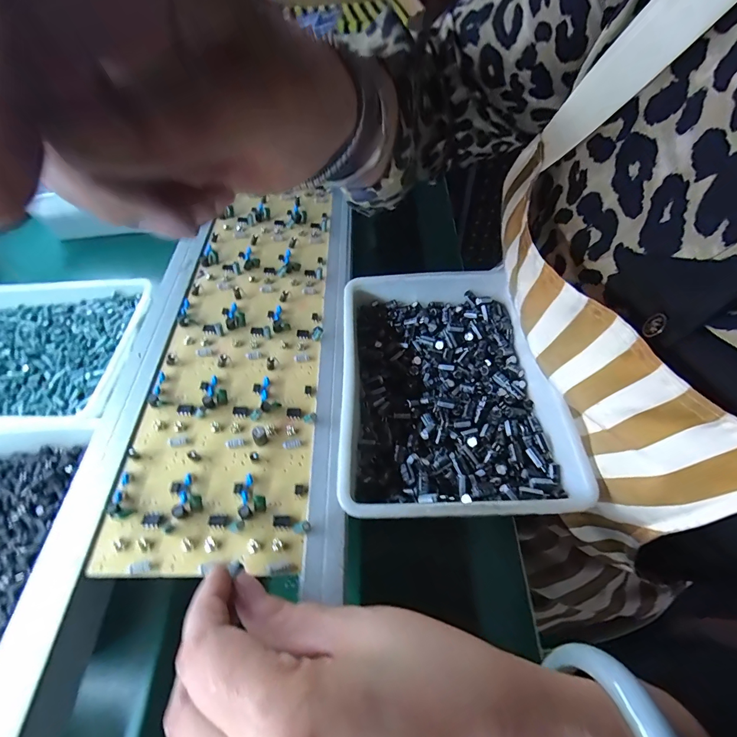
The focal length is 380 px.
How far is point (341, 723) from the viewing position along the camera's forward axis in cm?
10.9

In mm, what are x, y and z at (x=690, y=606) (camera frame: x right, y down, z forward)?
(175, 129, 206)

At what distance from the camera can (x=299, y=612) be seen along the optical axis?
16.1 centimetres

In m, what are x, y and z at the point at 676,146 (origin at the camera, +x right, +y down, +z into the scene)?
(0.133, -0.096, 0.164)

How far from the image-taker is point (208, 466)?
22.7 centimetres

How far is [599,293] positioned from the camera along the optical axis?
0.646ft

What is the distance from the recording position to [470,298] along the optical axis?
330 mm

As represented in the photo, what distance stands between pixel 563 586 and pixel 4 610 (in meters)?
0.405

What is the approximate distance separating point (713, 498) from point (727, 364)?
5.8 centimetres

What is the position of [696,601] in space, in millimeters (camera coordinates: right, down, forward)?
(177, 126, 204)

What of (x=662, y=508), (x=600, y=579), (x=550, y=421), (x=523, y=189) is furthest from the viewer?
(x=600, y=579)

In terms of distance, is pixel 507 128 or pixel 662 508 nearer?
pixel 662 508

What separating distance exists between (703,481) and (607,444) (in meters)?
0.057

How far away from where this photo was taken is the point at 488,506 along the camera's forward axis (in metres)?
0.213

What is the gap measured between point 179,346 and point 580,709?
0.940 ft

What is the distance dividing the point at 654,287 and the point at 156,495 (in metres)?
0.279

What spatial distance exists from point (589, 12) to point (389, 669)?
1.058 ft

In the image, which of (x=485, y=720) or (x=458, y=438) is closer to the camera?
(x=485, y=720)

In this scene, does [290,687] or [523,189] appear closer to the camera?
[290,687]

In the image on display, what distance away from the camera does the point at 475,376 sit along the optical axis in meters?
0.302

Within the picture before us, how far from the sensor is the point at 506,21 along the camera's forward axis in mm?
233

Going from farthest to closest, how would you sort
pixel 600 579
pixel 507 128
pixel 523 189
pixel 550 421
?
pixel 600 579
pixel 507 128
pixel 550 421
pixel 523 189

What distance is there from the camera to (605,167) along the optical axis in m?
0.193
